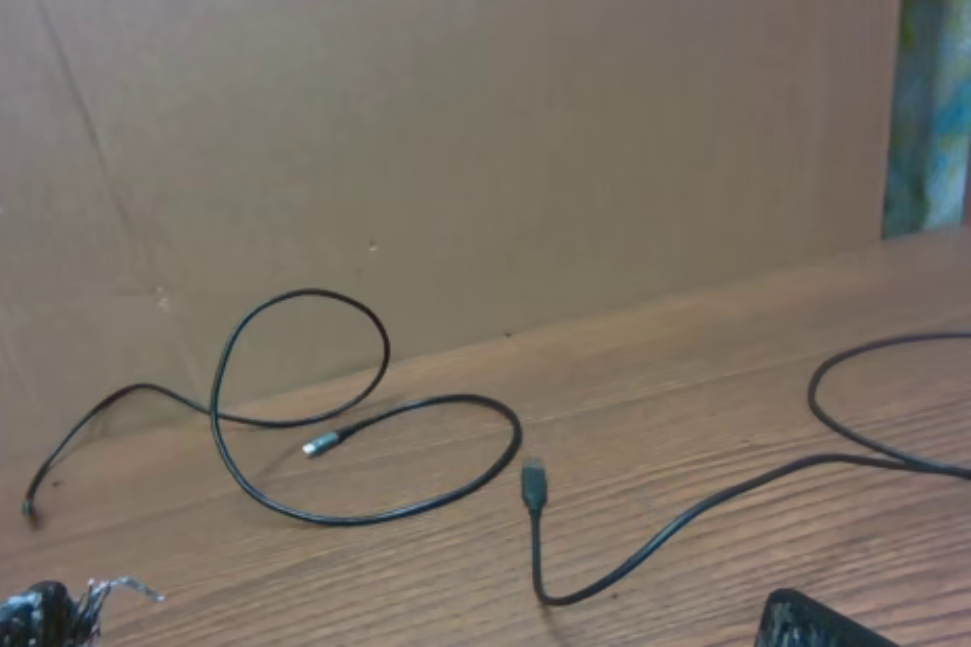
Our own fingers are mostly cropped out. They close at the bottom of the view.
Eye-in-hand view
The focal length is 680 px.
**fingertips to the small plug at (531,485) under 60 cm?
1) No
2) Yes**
2

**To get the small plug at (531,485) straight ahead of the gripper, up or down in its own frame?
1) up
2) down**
2

